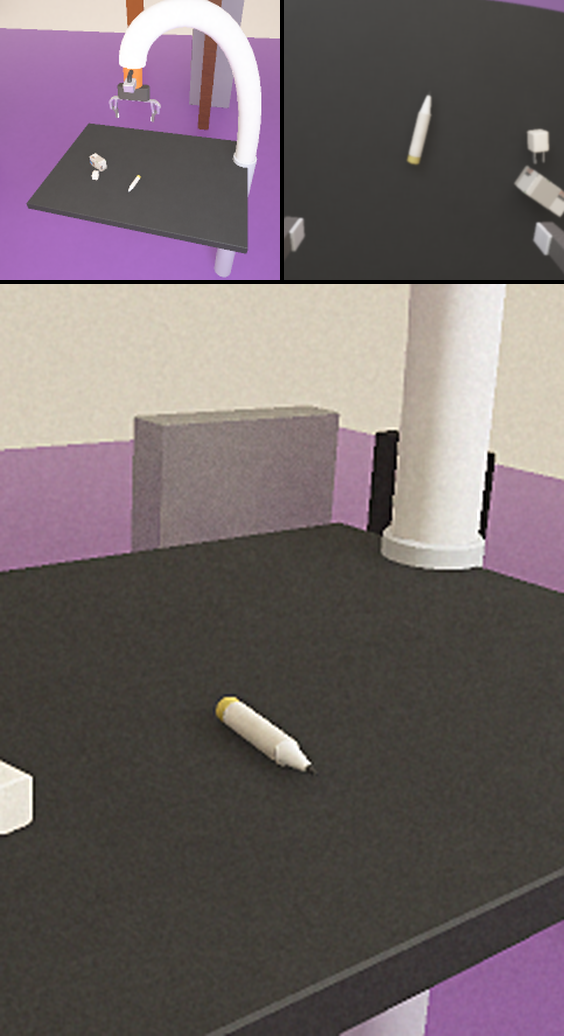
Say whether the marker located at (420, 132) is located less than 900 mm from the camera that shot this. Answer in JSON.

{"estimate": true}

What's the distance to the charger located at (538, 143) from the camera position in mm? Answer in JSON.

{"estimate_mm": 419}

depth from camera for the surface at (346, 141)
I need it in mm. Answer in JSON.

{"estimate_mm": 425}

I need to know which of the surface at (491, 273) and the surface at (300, 66) is farther from the camera. Answer in JSON.

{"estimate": "surface at (491, 273)"}

does the camera sit more than 300 mm from the box located at (543, 191)
Answer in JSON.

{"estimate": true}

The charger located at (538, 143) from the box located at (543, 191), distance in mm? Answer in JSON.

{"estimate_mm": 63}

Depth to the surface at (536, 29), please. I need it in mm. Answer in JSON.

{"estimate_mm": 419}

